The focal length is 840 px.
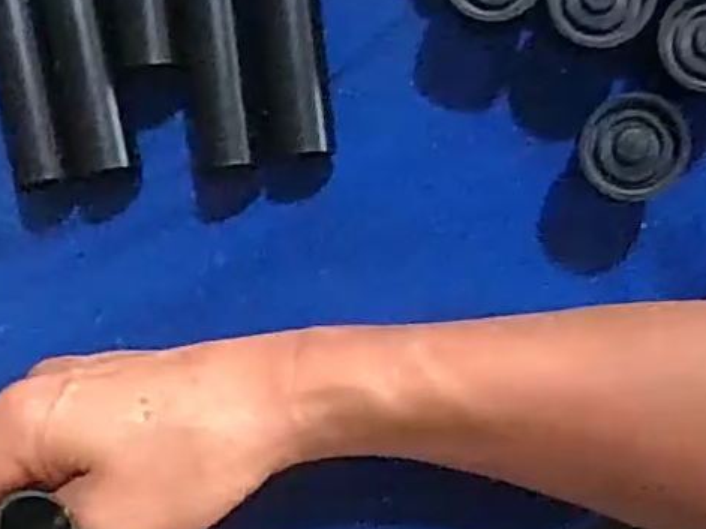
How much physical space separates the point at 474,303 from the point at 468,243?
0.92 inches

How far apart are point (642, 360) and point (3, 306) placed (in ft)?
0.81

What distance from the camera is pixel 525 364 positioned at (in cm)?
26.2

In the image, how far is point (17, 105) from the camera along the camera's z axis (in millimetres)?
320

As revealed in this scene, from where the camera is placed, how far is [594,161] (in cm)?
28.4

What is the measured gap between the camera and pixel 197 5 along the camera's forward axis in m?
0.31

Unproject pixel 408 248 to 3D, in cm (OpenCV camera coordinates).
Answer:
(2.1, -0.6, 32.5)

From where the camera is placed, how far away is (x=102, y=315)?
1.107 ft

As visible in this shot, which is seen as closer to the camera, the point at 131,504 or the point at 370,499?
the point at 131,504

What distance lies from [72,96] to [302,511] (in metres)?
0.19

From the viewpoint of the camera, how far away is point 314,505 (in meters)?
0.34

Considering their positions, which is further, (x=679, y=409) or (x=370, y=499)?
(x=370, y=499)

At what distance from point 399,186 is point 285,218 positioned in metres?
0.05

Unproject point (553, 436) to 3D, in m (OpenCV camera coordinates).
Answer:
(0.064, 0.055, 0.265)

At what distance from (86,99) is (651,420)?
23.1cm

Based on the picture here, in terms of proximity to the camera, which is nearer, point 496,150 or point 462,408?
point 462,408

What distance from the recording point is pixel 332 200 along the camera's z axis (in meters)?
0.32

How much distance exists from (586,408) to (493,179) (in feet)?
0.33

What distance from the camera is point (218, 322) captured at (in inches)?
13.03

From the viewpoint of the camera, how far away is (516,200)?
1.043 ft

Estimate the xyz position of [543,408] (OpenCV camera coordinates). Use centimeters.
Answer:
(5.9, 4.5, 26.0)
